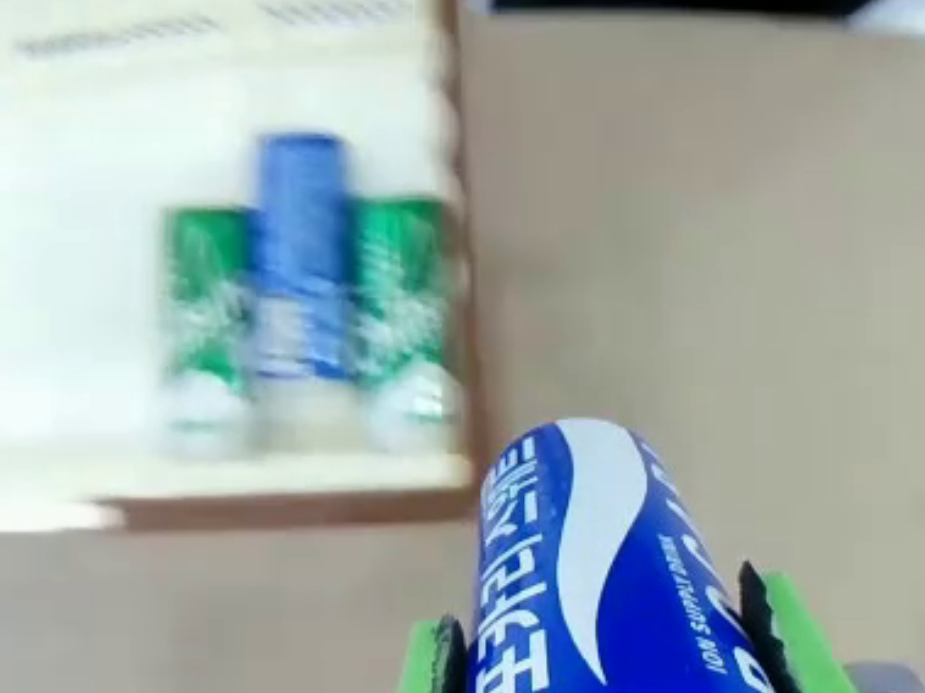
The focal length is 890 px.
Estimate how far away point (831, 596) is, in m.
0.53
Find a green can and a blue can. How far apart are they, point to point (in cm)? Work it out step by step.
Green can: pixel (408, 386), depth ≈ 45.0 cm
Blue can: pixel (301, 215), depth ≈ 43.8 cm
Gap in the image plane ≈ 10.4 cm
Depth gap = 45.0 - 43.8 = 1.2 cm
Distance = √(gap in the image plane² + depth gap²) = √(10.4² + 1.2²) = 10.5 cm
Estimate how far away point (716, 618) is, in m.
0.13
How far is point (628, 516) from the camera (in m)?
0.16
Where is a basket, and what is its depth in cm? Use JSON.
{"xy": [18, 81], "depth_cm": 45.5}
